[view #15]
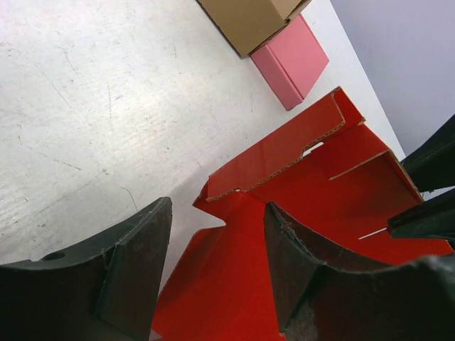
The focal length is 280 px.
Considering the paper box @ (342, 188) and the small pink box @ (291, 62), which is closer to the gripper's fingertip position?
the paper box
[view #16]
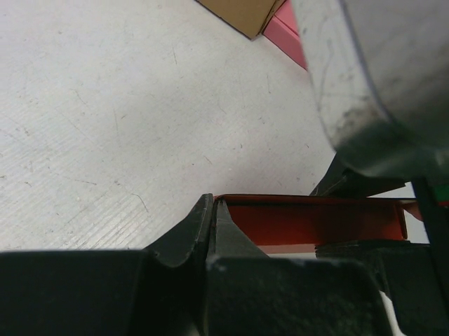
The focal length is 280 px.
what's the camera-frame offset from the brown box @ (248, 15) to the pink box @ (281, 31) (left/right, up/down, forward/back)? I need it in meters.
right: 0.036 metres, then down: 0.010 metres, then forward: 0.011 metres
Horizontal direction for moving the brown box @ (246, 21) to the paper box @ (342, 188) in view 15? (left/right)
right
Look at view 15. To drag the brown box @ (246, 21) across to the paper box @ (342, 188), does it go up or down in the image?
down
